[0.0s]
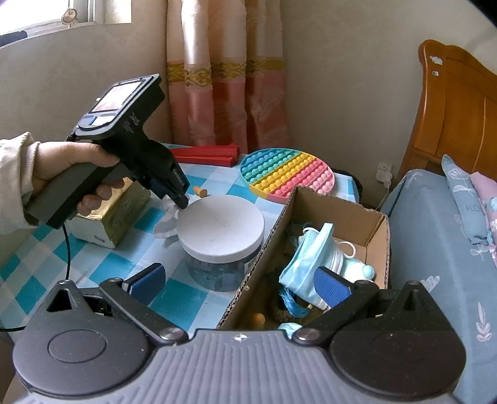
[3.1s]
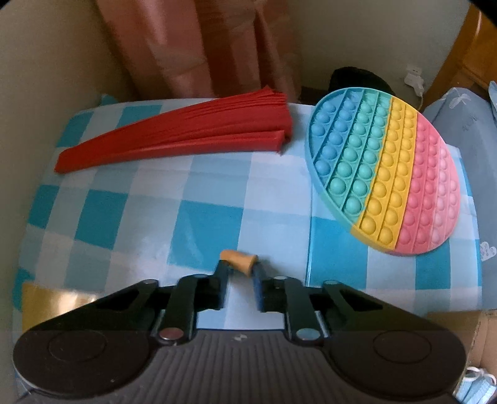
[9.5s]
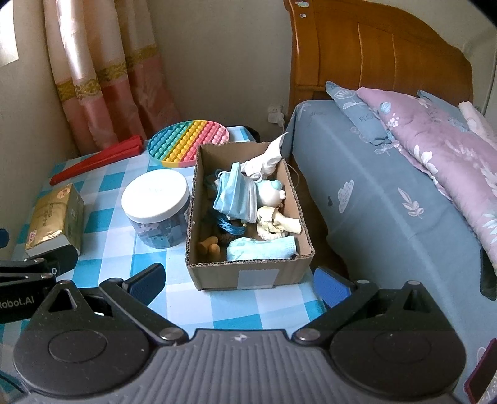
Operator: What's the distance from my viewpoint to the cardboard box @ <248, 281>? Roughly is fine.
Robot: 10 inches
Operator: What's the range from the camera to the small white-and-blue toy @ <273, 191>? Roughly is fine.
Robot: 13 inches
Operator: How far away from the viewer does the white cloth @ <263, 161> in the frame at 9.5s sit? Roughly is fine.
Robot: 14 inches
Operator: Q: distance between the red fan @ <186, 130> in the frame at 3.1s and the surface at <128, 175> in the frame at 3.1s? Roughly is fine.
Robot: 3 inches
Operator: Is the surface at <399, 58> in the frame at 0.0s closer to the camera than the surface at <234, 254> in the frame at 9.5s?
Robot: no
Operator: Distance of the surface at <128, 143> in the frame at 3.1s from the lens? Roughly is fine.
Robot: 8 inches
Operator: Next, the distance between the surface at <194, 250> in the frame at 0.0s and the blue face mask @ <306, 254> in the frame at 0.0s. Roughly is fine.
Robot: 4 inches
